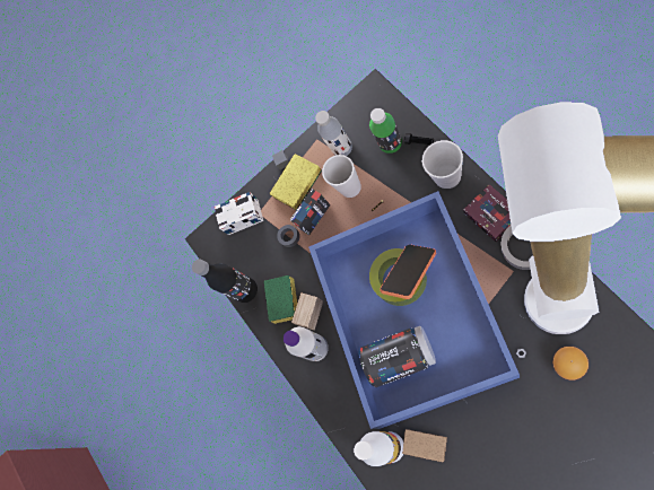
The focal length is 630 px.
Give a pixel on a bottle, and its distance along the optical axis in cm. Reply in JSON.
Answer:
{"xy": [385, 131], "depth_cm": 135.8}

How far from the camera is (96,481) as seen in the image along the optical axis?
218.9 centimetres

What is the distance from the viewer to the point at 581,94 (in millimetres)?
2115

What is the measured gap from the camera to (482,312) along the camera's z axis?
1.293 metres

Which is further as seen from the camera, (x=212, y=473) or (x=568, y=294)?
(x=212, y=473)

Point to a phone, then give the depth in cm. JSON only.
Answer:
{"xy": [408, 271], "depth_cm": 126.6}

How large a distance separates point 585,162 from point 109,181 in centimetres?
232.3

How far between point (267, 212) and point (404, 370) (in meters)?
0.513

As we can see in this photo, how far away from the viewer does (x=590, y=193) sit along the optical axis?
1.875 ft

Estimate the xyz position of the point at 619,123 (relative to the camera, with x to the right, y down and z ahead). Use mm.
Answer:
(948, -393, 2052)

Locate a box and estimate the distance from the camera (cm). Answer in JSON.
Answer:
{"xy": [489, 212], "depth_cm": 131.7}

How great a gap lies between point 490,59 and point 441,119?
0.278 metres

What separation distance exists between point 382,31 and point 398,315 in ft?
4.729

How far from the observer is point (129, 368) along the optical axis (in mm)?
2331

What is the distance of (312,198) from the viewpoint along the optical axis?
55.06 inches

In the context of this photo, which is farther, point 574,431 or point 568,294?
point 574,431

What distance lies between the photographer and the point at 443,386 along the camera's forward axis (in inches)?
50.22

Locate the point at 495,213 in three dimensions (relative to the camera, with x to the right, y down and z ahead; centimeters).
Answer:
(35.0, -6.5, 131.3)

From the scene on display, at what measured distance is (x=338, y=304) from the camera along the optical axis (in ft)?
4.458

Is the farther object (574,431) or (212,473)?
(212,473)
